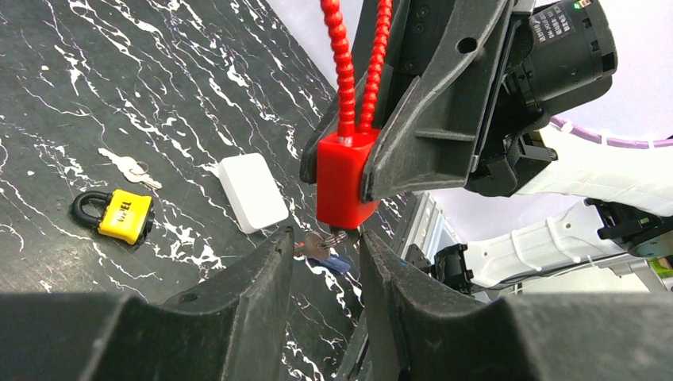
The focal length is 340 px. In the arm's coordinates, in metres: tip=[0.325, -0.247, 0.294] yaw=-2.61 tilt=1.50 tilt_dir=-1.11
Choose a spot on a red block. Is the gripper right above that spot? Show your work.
Red block: pixel (342, 212)
Going straight down, the gripper lands at: (324, 234)
Offset right in the picture ≈ -0.014 m (as if seen from straight overhead; perspective puts the point's pixel right of the landing spot)
Offset up in the picture ≈ -0.006 m (as if seen from straight overhead; perspective puts the point's pixel above the landing spot)
Picture right, in the arm's axes = (cos(yaw), sin(yaw)) = (cos(-2.61), sin(-2.61)) = (-0.862, -0.507)
Picture up, in the arm's axes = (-sin(yaw), cos(yaw)) = (0.507, -0.862)
Move = offset right × picture right + offset up × picture up = -0.014 × (-0.862, -0.507) + (-0.006) × (0.507, -0.862) = (0.009, 0.012) m
Goal = tip + move = (0.325, -0.247) + (0.009, 0.012) = (0.334, -0.235) m
Length of the move = √(0.009² + 0.012²) = 0.015 m
Lined up (within 0.02 m)? 0.015 < 0.02, so yes
